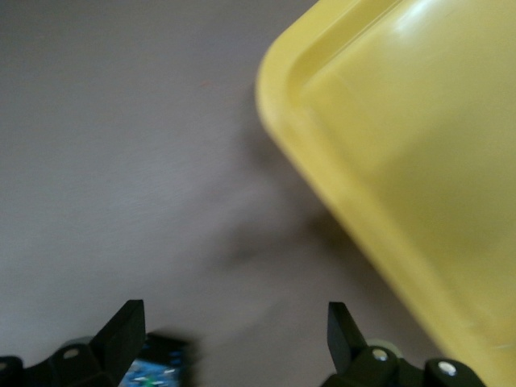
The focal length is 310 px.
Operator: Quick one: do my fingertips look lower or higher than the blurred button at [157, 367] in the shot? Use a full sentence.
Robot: In the shot, the fingertips appear higher than the blurred button at [157, 367].
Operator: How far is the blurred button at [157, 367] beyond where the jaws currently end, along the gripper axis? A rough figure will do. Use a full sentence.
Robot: The forward offset of the blurred button at [157, 367] from the gripper's fingertips along the gripper's pointing direction is 3 cm.
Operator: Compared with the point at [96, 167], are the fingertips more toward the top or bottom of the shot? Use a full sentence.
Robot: The fingertips are closer to the bottom edge than the point at [96, 167].
